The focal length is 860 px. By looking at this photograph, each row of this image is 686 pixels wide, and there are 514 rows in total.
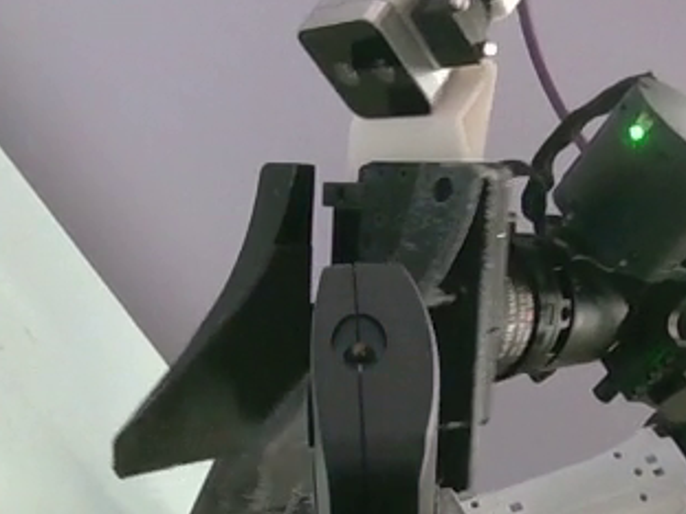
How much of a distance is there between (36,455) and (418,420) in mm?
469

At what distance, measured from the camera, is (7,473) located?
0.47m

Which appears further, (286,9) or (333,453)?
(286,9)

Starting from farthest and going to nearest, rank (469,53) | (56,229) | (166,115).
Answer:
(166,115) → (56,229) → (469,53)

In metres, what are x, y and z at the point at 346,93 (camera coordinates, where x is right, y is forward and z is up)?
(0.002, 0.307, 0.056)

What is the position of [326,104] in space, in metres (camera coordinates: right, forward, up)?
(-0.013, 0.779, 0.132)

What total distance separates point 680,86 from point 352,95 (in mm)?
555

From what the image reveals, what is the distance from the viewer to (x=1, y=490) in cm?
45.7

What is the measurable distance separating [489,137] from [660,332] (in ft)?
1.46

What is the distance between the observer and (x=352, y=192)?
31.0 centimetres

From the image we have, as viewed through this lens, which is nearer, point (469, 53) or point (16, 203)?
point (469, 53)

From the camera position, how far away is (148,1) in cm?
76.7

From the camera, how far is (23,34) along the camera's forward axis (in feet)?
2.54

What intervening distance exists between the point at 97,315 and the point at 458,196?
1.656 ft

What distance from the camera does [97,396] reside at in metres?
0.61

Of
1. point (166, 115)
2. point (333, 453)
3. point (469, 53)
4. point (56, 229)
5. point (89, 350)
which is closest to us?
point (333, 453)

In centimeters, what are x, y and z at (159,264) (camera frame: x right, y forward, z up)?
(-17.0, 81.5, -0.9)

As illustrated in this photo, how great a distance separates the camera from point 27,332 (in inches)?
22.88

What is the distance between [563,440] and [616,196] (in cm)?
60.3

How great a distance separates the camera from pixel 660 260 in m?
0.31

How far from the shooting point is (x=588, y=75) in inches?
30.18

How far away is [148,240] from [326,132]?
0.19 m
